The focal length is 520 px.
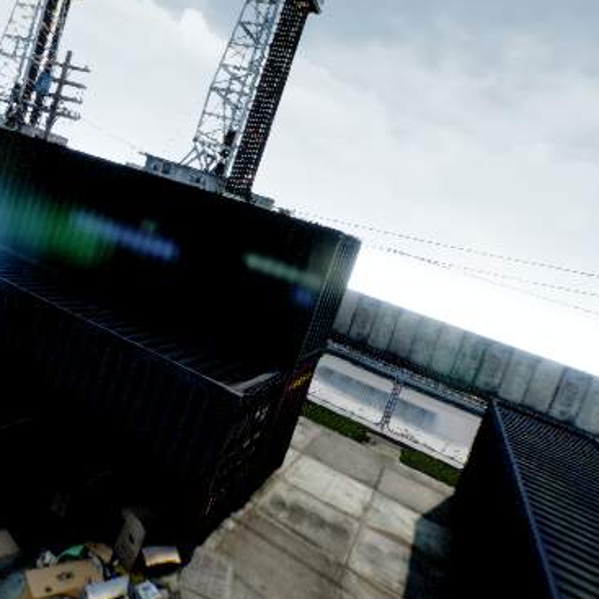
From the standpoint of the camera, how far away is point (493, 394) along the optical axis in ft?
103

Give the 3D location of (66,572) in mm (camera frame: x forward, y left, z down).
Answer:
(7521, 3428, 3958)

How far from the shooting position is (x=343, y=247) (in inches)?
448

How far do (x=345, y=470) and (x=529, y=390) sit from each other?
19.3m

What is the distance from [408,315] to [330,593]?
23.8 meters

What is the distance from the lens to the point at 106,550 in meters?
8.28

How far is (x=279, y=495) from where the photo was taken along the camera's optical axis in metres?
12.3

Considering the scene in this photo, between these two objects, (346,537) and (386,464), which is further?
(386,464)

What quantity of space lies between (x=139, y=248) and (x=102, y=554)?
6420 mm

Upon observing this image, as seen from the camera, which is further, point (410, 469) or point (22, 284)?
point (410, 469)

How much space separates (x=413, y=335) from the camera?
3238cm

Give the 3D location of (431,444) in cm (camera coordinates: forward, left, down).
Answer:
(2022, -453, 508)

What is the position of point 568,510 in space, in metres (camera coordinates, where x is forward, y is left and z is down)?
(9.30, -4.10, 3.23)

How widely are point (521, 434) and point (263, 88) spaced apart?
4231cm

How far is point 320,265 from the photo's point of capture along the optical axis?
1068cm

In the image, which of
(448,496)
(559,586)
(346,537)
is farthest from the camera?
(448,496)

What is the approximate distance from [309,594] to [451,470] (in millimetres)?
9814

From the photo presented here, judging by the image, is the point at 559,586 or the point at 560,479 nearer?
the point at 559,586

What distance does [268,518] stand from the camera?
1115 cm

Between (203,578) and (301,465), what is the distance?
577 centimetres

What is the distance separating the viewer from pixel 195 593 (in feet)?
27.1

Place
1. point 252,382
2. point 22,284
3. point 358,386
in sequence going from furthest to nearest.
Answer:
point 358,386, point 22,284, point 252,382

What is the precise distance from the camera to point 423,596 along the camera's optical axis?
10758mm
